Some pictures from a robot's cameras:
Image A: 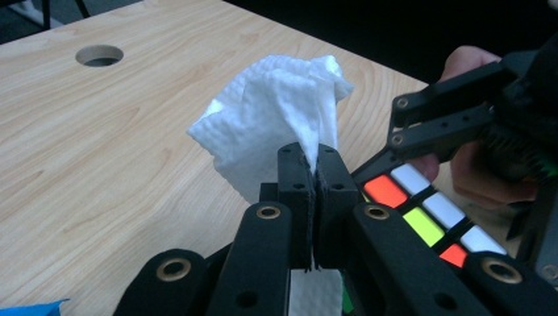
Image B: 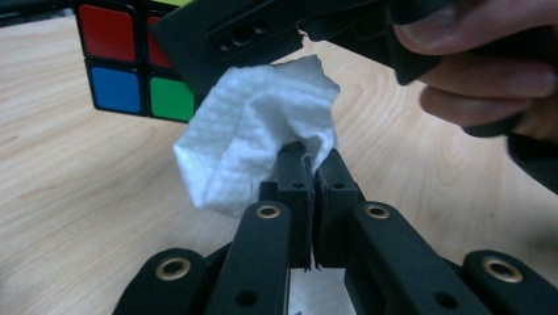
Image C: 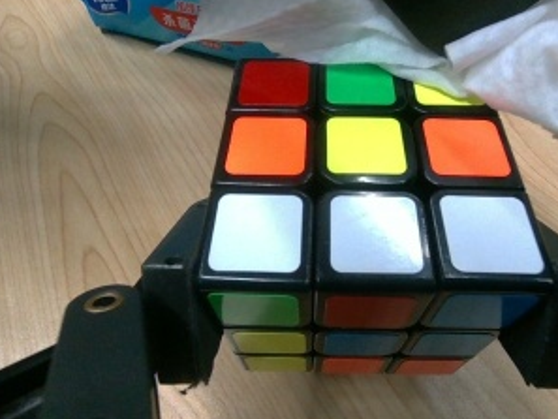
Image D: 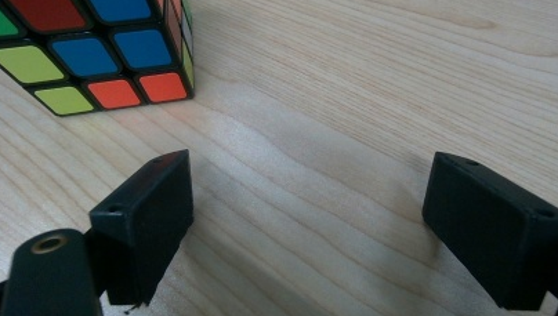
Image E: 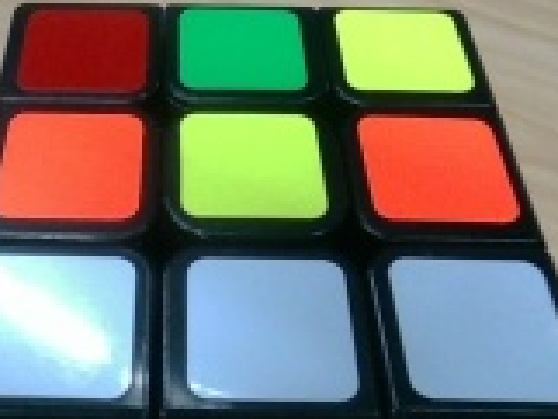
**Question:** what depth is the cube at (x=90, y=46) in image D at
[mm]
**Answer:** 92 millimeters

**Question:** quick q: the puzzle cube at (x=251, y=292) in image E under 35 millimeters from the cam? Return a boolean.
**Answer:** false

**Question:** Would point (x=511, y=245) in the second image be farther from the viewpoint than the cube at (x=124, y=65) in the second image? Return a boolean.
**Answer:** true

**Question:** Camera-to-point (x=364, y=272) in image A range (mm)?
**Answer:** 69 millimeters

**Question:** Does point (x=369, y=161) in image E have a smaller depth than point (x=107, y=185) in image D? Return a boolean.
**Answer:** true

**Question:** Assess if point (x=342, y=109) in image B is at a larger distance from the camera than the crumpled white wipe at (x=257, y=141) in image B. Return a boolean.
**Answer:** true

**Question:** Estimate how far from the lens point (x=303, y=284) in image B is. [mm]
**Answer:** 166 millimeters

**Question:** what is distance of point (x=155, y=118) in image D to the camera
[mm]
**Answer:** 119 millimeters

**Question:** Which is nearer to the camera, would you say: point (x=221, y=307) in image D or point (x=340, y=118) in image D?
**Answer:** point (x=221, y=307) in image D

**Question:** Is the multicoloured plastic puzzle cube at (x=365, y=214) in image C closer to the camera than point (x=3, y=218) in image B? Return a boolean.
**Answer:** true

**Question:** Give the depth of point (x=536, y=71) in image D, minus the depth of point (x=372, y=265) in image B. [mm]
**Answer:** 69 millimeters

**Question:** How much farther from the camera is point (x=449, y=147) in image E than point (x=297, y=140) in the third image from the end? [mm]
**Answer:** 21 millimeters

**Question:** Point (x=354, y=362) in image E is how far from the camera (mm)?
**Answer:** 71 millimeters

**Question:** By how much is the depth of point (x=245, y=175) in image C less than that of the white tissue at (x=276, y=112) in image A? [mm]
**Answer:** 42 millimeters

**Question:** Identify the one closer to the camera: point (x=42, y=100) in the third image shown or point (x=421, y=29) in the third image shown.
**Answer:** point (x=421, y=29) in the third image shown

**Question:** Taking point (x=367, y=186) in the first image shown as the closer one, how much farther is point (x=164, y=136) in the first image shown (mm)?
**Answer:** 149 millimeters

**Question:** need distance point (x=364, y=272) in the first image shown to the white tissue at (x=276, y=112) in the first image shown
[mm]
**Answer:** 63 millimeters

